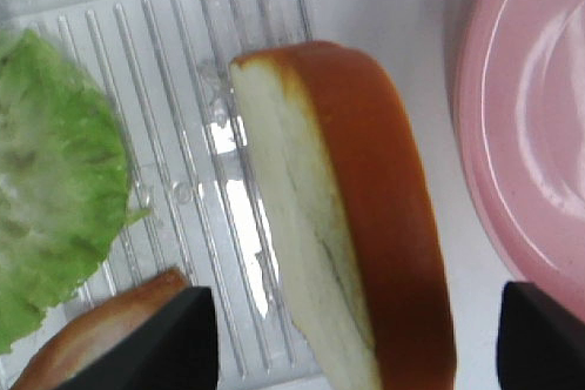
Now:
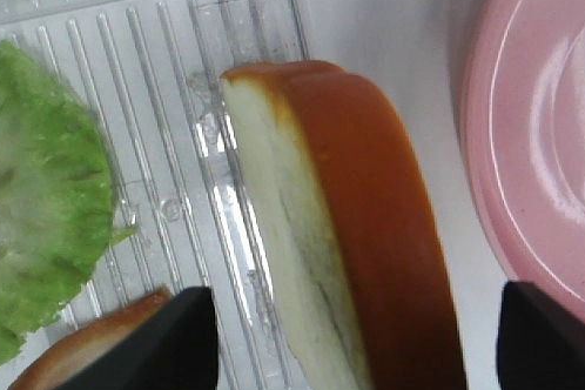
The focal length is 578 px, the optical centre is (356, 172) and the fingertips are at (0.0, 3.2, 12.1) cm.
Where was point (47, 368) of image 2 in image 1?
[65, 343]
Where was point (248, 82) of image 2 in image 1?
[258, 62]
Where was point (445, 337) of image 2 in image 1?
[435, 286]
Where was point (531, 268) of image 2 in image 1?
[521, 248]
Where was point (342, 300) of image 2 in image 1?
[343, 249]
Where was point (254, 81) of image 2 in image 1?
[263, 60]
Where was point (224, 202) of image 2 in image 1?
[232, 185]
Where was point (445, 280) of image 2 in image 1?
[435, 235]
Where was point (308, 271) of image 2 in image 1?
[312, 234]
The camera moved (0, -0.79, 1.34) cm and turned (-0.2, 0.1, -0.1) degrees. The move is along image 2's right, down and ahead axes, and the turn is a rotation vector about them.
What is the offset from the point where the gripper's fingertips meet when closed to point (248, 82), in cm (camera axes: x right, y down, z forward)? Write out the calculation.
Same point in image 1: (258, 62)
Lens distortion: small
Corrected for the turn = (258, 62) rotated by (0.2, -0.1, 0.1) degrees = (257, 60)
Disparity in y = 60 - 82 = -22 px
Pixels from centre = 60 - 172 = -112 px
Depth = (focal length × move down - pixels from centre × move ahead) / disparity = (578 × (-0.79) - (-112) × 1.34) / (-22) = (-456.62 - (-150.08)) / (-22) = -306.54 / (-22) = 13.9 cm
Right of the camera = (x - centre x) × depth / focal length = (248 - 356) × 13.9 / 578 = -2.6 cm
Down from the camera = (y - centre y) × depth / focal length = (82 - 172) × 13.9 / 578 = -2.2 cm
Offset = (right, down, depth) - fingertips = (-2.6, -2.2, 13.9) - (0.0, 3.2, 12.1) = (-2.6, -5.4, 1.8) cm
Between the fingers? no
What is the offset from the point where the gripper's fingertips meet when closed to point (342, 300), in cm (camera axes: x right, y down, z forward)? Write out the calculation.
Same point in image 1: (343, 249)
Lens distortion: small
Corrected for the turn = (343, 249) rotated by (0.2, -0.1, 0.1) degrees = (342, 247)
Disparity in y = 247 - 300 = -53 px
Pixels from centre = 247 - 172 = 75 px
Depth = (focal length × move down - pixels from centre × move ahead) / disparity = (578 × (-0.79) - 75 × 1.34) / (-53) = (-456.62 - 100.5) / (-53) = -557.12 / (-53) = 10.5 cm
Right of the camera = (x - centre x) × depth / focal length = (342 - 356) × 10.5 / 578 = -0.3 cm
Down from the camera = (y - centre y) × depth / focal length = (300 - 172) × 10.5 / 578 = 2.3 cm
Offset = (right, down, depth) - fingertips = (-0.3, 2.3, 10.5) - (0.0, 3.2, 12.1) = (-0.3, -0.9, -1.6) cm
Between the fingers? maybe
